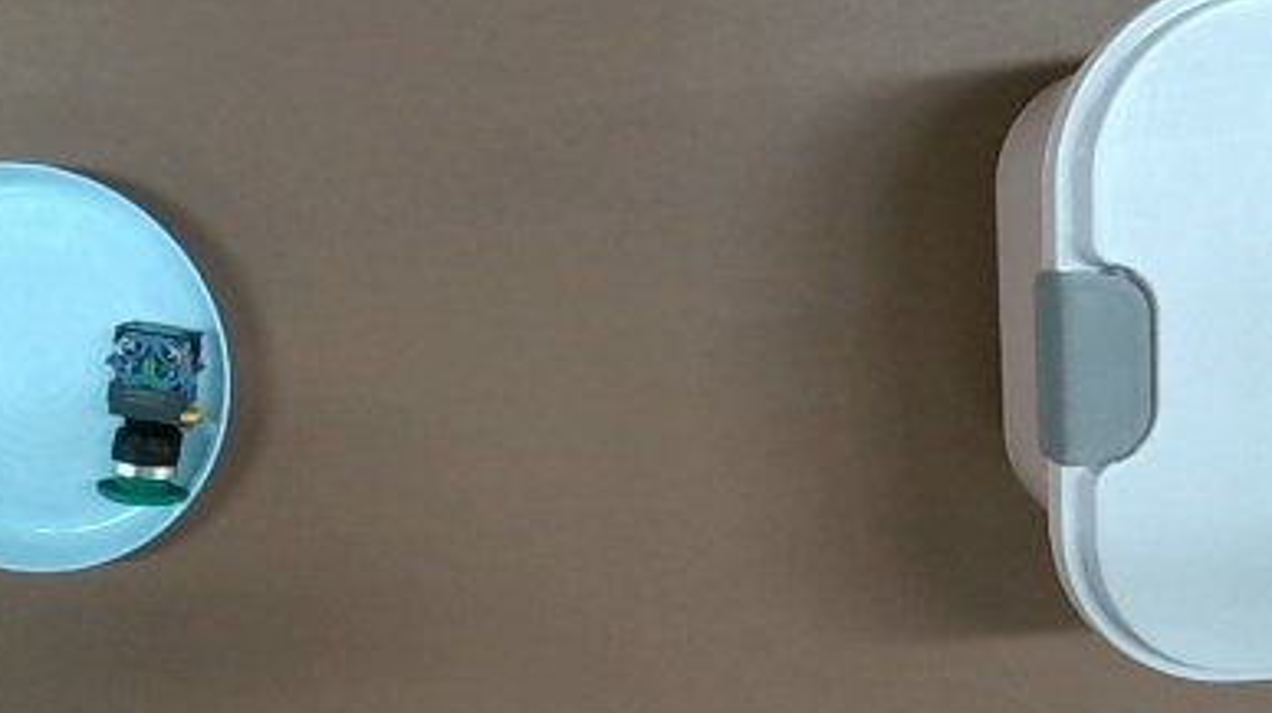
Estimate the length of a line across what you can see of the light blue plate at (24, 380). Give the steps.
Physical span: about 18.4 cm
Edges: (24, 165), (24, 570)
Apparent span = 570 - 165 = 405 px
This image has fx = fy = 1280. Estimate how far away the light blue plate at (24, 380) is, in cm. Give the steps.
Depth = focal length * physical span / apparent span = 1280 * 18.4 / 405 = 58.2 cm
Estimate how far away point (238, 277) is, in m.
0.572
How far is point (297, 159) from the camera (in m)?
0.559
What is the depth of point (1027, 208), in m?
0.454
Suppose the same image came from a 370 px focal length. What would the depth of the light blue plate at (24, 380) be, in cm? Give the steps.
Depth = focal length * physical span / apparent span = 370 * 18.4 / 405 = 16.8 cm
